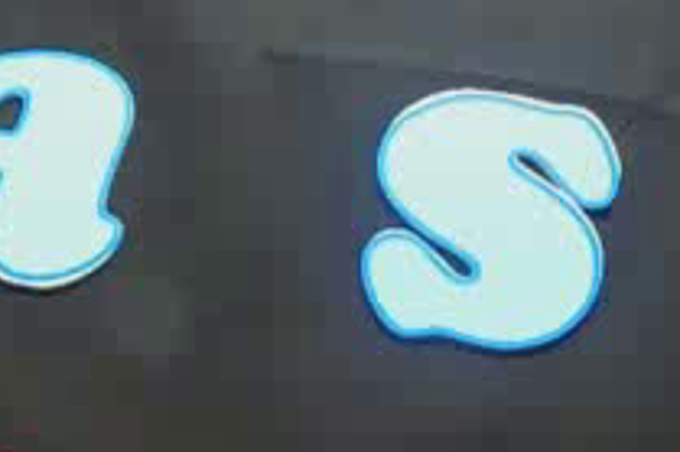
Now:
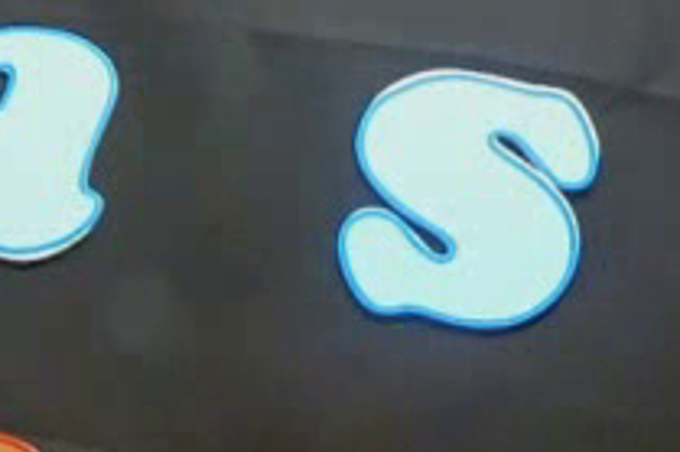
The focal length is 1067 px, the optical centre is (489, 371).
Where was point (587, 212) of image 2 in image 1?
[609, 232]
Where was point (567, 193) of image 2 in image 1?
[589, 212]
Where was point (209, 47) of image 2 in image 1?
[224, 69]
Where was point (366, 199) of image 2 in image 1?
[387, 222]
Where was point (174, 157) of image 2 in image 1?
[192, 182]
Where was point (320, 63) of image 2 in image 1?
[337, 84]
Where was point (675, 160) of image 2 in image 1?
out of view
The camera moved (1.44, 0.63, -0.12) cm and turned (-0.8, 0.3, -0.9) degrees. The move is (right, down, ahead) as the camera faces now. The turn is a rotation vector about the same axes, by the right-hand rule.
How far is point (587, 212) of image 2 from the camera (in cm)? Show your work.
Same point in image 1: (609, 232)
Lens distortion: too large to triangulate
Estimated depth ≈ 84.0 cm
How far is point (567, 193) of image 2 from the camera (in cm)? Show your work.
Same point in image 1: (589, 212)
Lens distortion: too large to triangulate
Estimated depth ≈ 84.3 cm
